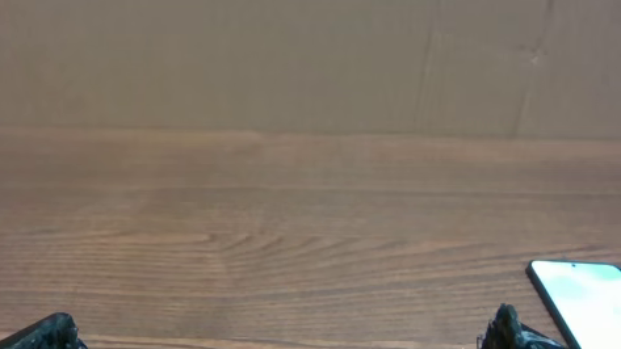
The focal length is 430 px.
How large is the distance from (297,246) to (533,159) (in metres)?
0.364

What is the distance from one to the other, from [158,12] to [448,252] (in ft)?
1.504

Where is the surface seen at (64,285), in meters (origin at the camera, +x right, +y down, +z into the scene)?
(-0.199, 0.090, 0.332)

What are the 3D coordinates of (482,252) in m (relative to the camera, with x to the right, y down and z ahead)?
(0.156, 0.071, 0.395)

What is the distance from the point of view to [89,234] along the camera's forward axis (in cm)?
39.3

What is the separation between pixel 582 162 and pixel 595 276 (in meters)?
0.262

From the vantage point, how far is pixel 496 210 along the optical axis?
18.08 inches

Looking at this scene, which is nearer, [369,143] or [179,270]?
[179,270]

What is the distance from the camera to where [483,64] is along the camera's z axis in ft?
1.946

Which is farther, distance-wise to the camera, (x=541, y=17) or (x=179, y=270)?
(x=541, y=17)

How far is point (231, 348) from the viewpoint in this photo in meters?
0.288

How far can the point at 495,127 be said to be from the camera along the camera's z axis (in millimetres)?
635

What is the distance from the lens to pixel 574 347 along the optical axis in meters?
0.300

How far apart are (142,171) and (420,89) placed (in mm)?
388

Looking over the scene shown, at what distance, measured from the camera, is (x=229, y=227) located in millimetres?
413

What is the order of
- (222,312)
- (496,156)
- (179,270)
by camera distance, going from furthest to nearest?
(496,156)
(179,270)
(222,312)

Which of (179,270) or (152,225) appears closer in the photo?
(179,270)

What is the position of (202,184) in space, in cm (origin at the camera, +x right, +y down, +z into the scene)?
(-12.4, 1.1, 48.3)

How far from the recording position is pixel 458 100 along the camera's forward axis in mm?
614

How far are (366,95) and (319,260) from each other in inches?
12.10

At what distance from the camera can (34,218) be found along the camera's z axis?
1.353 feet

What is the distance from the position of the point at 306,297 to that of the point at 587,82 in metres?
0.521

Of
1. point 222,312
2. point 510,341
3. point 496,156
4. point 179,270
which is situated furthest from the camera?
point 496,156
